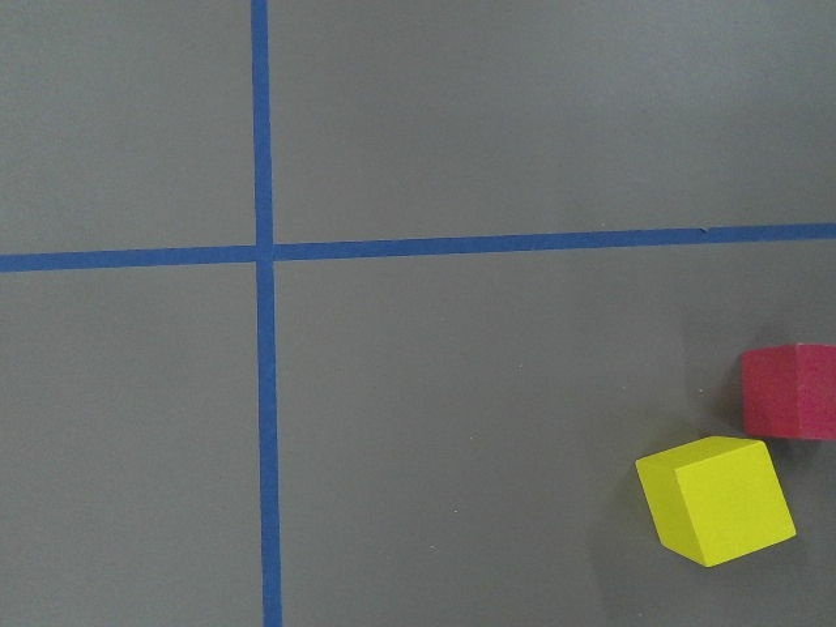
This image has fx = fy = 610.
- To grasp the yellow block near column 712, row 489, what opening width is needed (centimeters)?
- Something like 6.8 cm.
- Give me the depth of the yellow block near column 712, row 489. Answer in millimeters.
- The depth is 307 mm.
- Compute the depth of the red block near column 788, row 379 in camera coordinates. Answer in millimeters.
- 322 mm.
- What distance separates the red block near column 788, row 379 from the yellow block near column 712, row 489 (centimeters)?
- I'd say 7.4 cm.
